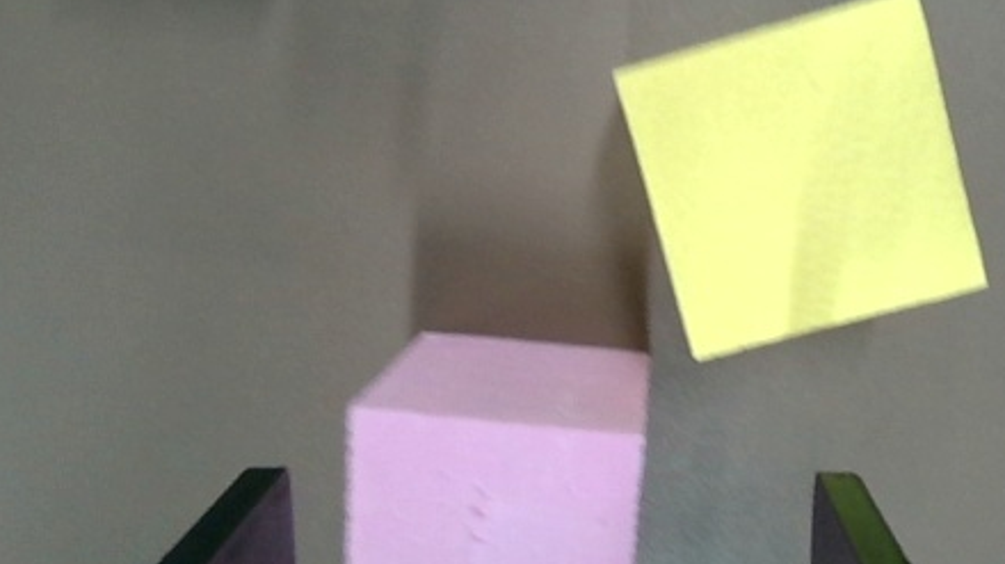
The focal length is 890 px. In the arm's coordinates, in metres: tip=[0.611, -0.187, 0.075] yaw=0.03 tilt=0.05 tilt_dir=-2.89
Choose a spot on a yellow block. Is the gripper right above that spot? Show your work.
Yellow block: pixel (800, 172)
Spot straight below the gripper: (564, 471)
Offset right in the image: about 0.049 m
Offset up in the image: about 0.064 m
Image right, in the arm's axes = (cos(yaw), sin(yaw)) = (cos(0.03), sin(0.03)) = (1.000, 0.030)
Image up, in the arm's axes = (-sin(yaw), cos(yaw)) = (-0.030, 1.000)
Move = offset right * image right + offset up * image up = 0.049 * (1.000, 0.030) + 0.064 * (-0.030, 1.000) = (0.047, 0.065) m
Goal = tip + move = (0.611, -0.187) + (0.047, 0.065) = (0.658, -0.122) m
Length of the move = sqrt(0.047^2 + 0.065^2) = 0.080 m
Lined up (within 0.02 m)? 0.080 >= 0.02, so no
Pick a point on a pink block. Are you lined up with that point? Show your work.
Pink block: pixel (496, 450)
Spot straight below the gripper: (564, 471)
Offset right in the image: about -0.014 m
Offset up in the image: about 0.004 m
Image right, in the arm's axes = (cos(yaw), sin(yaw)) = (cos(0.03), sin(0.03)) = (1.000, 0.030)
Image up, in the arm's axes = (-sin(yaw), cos(yaw)) = (-0.030, 1.000)
Move = offset right * image right + offset up * image up = -0.014 * (1.000, 0.030) + 0.004 * (-0.030, 1.000) = (-0.014, 0.004) m
Goal = tip + move = (0.611, -0.187) + (-0.014, 0.004) = (0.597, -0.183) m
Length of the move = sqrt((-0.014)^2 + 0.004^2) = 0.015 m
Lined up (within 0.02 m)? 0.015 < 0.02, so yes
